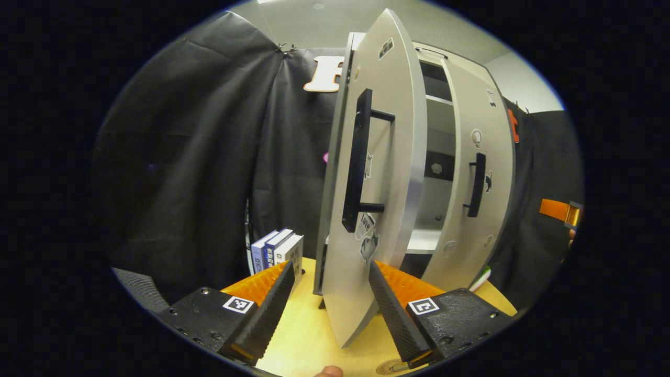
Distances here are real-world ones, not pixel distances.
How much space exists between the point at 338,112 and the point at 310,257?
2.418 feet

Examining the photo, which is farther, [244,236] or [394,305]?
[244,236]

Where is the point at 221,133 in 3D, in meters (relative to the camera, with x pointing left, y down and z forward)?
(0.396, -0.227, 0.458)

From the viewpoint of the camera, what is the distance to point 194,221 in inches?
15.71

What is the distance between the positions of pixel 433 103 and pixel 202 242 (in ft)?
2.882

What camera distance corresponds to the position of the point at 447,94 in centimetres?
42.9

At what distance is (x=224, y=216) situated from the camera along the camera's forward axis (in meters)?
0.530

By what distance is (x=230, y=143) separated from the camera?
513mm

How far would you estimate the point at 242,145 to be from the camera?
574 mm

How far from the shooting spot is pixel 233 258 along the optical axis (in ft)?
1.869

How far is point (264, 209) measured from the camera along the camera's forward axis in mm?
708

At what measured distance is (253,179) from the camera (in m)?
0.678

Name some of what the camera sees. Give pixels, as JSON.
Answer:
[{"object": "pale wooden table", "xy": [309, 335]}]

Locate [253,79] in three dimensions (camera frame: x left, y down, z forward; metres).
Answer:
(0.348, -0.548, 0.506)

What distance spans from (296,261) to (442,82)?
88.3 cm

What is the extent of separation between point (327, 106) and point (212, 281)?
3.241ft

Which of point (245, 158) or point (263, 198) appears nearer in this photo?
point (245, 158)

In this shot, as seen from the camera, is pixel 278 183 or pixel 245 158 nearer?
pixel 245 158
